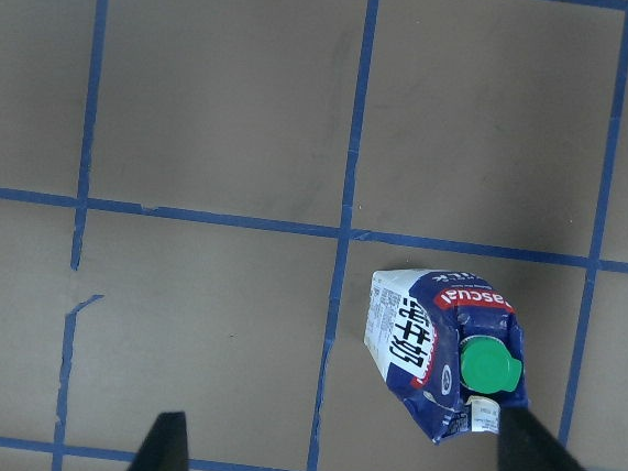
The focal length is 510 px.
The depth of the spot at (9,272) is 47 cm.
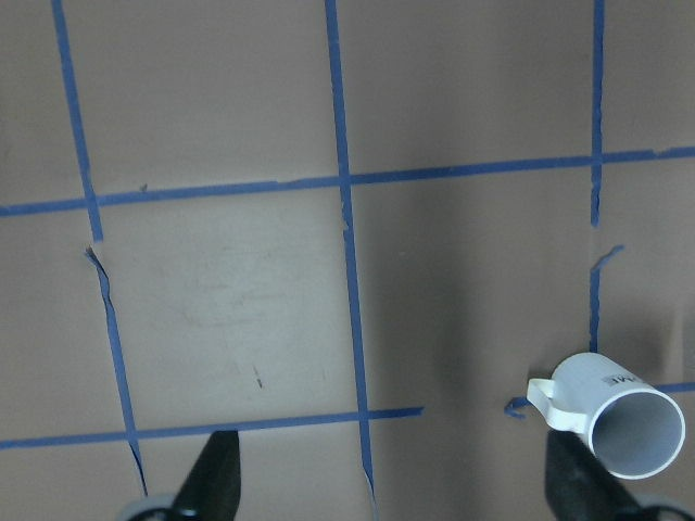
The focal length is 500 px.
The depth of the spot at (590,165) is 48 cm.
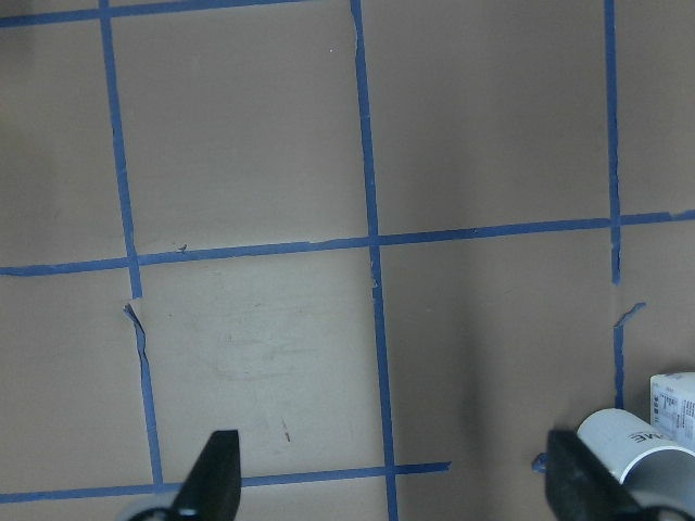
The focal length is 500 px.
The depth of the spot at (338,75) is 49 cm.
